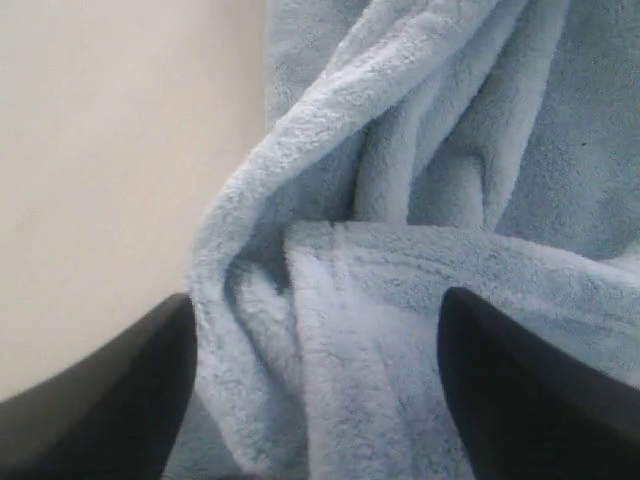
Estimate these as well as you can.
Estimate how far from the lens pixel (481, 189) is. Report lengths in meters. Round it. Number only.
0.19
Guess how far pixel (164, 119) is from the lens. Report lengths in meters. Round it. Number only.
0.25
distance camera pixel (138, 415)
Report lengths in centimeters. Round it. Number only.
8
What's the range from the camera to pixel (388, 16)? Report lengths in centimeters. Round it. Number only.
15
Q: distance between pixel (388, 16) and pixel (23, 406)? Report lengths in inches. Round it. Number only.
5
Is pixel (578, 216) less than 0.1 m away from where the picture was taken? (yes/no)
No
